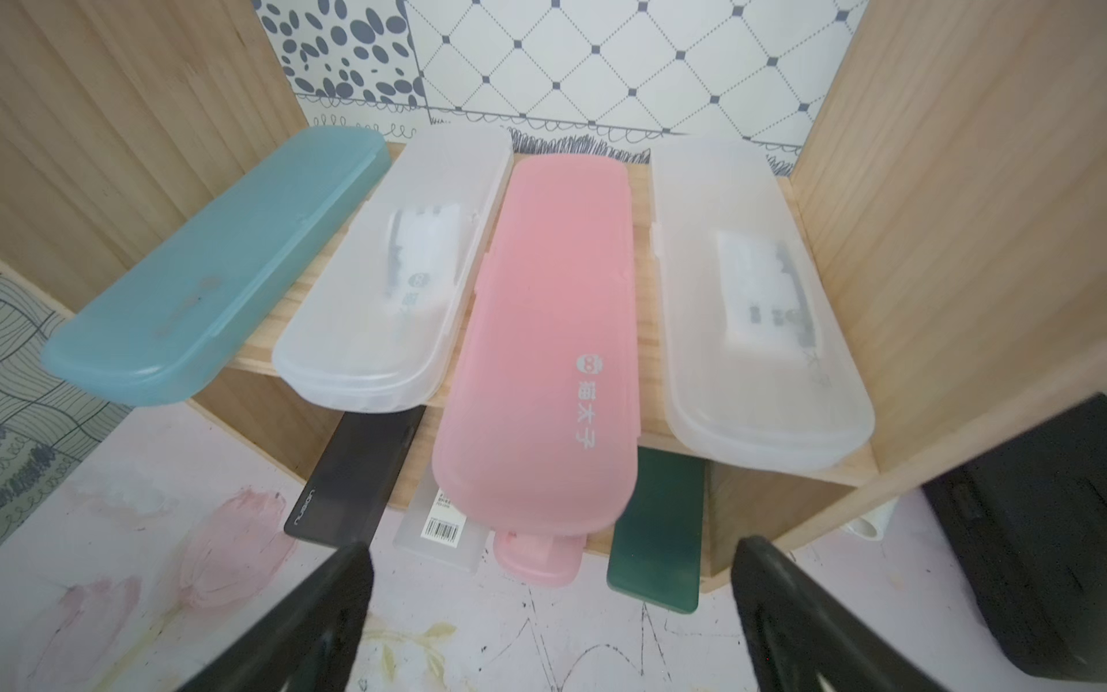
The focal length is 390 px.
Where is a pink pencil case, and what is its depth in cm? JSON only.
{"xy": [536, 445], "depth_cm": 14.3}
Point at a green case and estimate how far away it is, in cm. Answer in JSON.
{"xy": [659, 527], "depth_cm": 31.8}
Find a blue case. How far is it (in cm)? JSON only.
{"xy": [155, 337], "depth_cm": 17.3}
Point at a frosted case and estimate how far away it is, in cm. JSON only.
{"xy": [363, 349], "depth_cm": 16.9}
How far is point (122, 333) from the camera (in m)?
0.17
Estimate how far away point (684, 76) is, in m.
0.32
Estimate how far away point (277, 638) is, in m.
0.07
